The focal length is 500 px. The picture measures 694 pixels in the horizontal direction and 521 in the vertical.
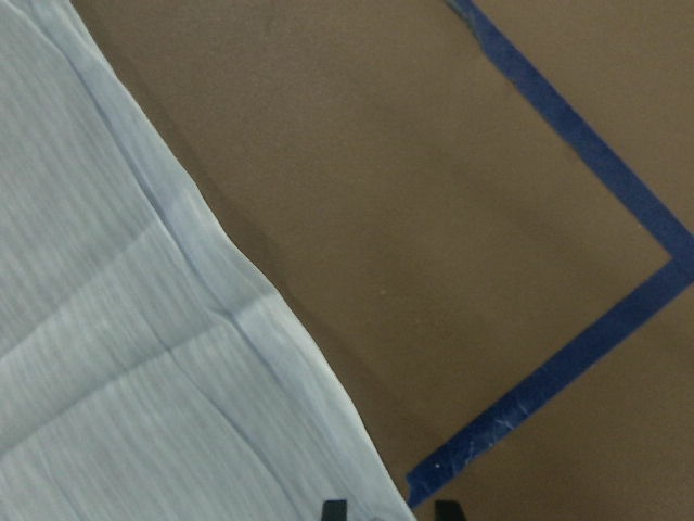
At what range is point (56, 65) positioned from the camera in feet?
0.645

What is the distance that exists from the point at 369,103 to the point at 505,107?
0.049 metres

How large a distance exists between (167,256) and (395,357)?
89 mm

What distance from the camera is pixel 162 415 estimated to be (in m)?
0.175

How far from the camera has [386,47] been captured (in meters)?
0.186

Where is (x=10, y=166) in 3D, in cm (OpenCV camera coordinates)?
(-13.1, -3.6, 19.3)

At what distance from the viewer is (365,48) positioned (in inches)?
7.35

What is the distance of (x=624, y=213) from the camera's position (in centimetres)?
17.0

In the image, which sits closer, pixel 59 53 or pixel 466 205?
pixel 466 205

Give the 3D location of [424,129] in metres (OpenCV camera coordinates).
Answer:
(0.027, -0.046, 0.180)

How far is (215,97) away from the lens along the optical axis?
0.622 ft

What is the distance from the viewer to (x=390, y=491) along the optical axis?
0.536 ft

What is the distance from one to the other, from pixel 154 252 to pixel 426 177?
0.334 feet

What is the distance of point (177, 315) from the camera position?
7.03 inches

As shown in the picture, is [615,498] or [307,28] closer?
[615,498]

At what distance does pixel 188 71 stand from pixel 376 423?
5.82 inches

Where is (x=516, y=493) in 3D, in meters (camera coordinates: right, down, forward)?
(0.054, 0.075, 0.161)

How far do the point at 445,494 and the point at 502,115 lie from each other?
13.0 centimetres

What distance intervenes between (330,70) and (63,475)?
174 millimetres

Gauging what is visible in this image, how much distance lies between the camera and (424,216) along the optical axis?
6.93 inches
